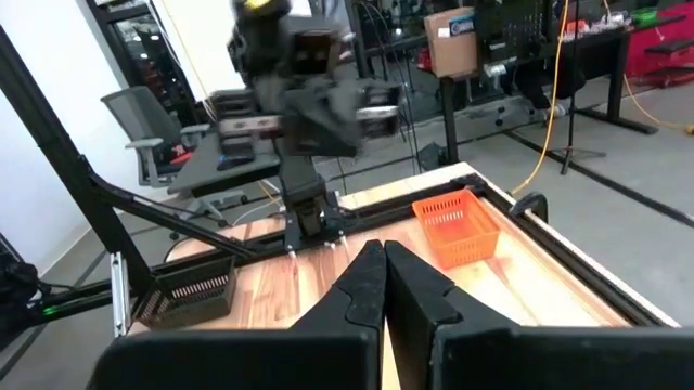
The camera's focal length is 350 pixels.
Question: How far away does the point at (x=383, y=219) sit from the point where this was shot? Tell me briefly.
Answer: Somewhere near 2.4 ft.

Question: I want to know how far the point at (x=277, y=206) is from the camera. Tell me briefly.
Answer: 9.4 ft or so.

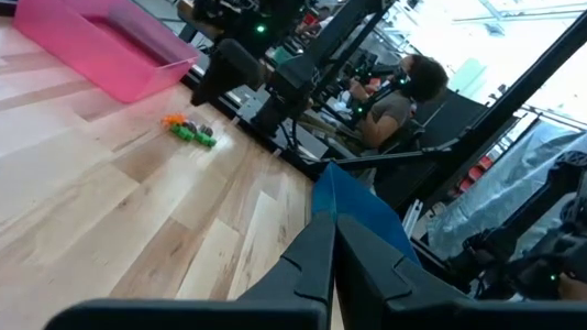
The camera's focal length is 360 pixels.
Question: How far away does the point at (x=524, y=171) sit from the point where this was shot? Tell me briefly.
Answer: Somewhere near 8.5 ft.

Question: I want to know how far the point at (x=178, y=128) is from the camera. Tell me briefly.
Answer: 1.7 ft or so.

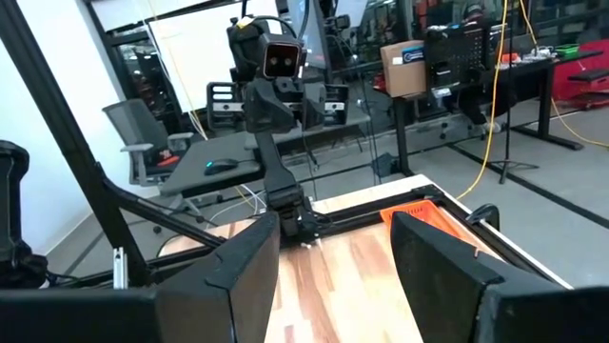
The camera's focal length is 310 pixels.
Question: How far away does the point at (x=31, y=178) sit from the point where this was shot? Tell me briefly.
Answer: Somewhere near 8.1 ft.

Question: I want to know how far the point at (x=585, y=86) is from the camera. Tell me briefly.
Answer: 10.5 ft or so.

